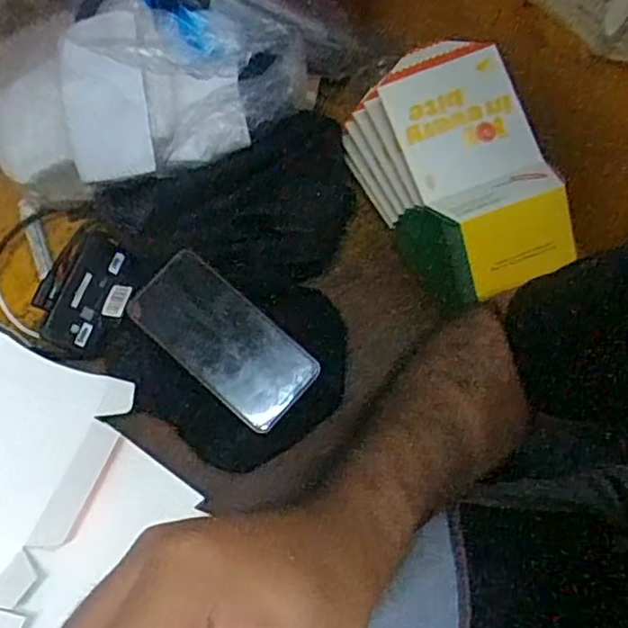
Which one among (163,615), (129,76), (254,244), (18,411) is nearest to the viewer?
(163,615)

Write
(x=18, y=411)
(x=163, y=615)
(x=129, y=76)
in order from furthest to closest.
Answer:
(x=18, y=411), (x=129, y=76), (x=163, y=615)

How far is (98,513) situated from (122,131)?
30.3 centimetres

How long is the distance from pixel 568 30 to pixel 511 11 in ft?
0.225

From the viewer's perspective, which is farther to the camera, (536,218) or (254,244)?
(254,244)

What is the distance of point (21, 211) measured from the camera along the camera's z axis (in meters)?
0.628

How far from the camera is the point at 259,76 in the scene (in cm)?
51.5

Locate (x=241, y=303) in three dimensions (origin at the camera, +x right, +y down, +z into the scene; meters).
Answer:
(-0.061, -0.009, 0.544)

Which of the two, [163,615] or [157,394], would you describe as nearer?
[163,615]

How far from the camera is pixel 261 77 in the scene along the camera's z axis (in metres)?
0.517

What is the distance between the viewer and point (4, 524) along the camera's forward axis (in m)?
0.502

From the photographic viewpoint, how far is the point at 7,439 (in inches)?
20.75

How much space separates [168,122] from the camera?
1.703 feet

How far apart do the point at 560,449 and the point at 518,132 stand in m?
0.263

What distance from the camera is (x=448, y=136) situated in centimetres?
53.7

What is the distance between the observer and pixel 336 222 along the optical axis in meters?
0.624

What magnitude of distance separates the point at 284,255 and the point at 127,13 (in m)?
0.242

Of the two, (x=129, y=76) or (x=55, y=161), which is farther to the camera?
(x=55, y=161)

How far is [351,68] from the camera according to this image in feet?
2.227

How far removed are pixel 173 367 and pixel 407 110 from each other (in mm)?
291

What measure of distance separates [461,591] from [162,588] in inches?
10.47

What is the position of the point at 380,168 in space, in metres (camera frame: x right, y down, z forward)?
(0.059, -0.129, 0.571)

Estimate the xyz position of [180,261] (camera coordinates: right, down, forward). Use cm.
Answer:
(-11.4, -4.5, 54.8)
